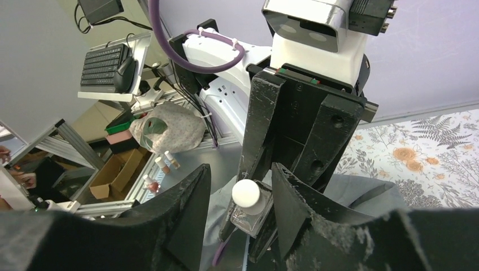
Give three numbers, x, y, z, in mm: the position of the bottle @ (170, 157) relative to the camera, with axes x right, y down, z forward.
-239, 65, 815
